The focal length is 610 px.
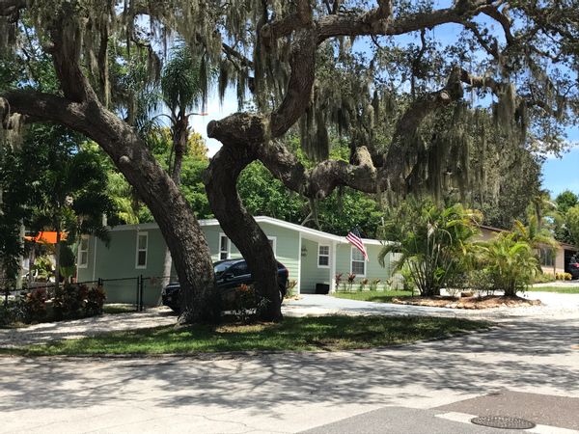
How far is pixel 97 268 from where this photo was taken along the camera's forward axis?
2547 centimetres

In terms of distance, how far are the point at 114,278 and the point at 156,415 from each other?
19505 millimetres

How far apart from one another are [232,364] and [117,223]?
12.0 m

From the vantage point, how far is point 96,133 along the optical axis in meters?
13.9

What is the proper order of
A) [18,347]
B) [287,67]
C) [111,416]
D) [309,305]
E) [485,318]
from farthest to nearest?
[309,305], [485,318], [287,67], [18,347], [111,416]

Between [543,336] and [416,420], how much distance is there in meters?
8.42

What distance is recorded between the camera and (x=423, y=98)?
43.9 ft

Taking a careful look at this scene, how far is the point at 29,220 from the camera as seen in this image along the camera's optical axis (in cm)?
1745

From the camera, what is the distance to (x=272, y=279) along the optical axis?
14.9 meters

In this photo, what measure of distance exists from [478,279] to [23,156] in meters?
15.9

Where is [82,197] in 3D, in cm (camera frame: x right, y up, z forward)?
(-617, 59, 1823)

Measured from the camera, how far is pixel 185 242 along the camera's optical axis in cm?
1407

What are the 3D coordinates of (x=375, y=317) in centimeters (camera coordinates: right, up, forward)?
(229, -267, 1620)

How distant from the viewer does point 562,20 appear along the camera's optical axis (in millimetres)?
12383

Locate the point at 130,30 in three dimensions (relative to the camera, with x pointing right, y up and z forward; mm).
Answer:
(-3512, 4131, 13523)

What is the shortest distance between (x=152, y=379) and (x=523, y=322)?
11.1 meters

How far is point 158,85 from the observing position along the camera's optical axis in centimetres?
1902

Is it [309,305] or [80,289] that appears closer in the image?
[80,289]

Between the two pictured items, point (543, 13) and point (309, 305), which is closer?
point (543, 13)

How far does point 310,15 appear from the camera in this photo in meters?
11.6

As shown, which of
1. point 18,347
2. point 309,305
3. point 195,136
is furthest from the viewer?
point 195,136

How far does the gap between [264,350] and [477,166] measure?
7.36 m

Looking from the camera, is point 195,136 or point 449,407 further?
point 195,136
